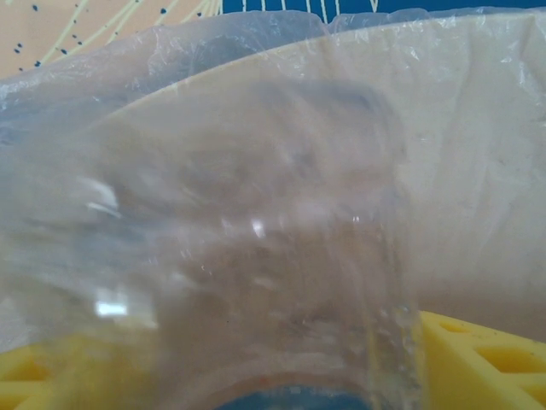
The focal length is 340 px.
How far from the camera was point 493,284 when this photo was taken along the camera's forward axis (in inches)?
6.36

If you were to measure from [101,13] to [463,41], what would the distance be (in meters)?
0.153

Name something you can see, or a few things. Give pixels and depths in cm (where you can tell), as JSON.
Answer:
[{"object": "blue label", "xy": [294, 400]}, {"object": "lined bin wall", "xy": [478, 171], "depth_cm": 13.3}]

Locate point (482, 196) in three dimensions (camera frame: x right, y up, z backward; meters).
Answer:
(0.087, 0.004, -0.139)

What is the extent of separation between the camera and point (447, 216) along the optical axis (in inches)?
5.99

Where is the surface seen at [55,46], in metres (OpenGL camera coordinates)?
(-0.105, 0.076, -0.159)

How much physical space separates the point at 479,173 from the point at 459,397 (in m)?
0.095

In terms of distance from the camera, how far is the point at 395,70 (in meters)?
0.117

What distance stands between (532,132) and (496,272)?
0.073m

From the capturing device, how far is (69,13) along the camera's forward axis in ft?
0.497

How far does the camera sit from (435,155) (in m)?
0.136

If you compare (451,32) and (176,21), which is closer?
(451,32)

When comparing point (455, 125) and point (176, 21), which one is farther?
point (176, 21)

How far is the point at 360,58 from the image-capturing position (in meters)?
0.116

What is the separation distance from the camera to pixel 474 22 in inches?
4.07

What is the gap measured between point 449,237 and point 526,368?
0.323 ft

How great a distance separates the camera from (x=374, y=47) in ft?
0.371

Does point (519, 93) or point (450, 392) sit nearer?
point (450, 392)
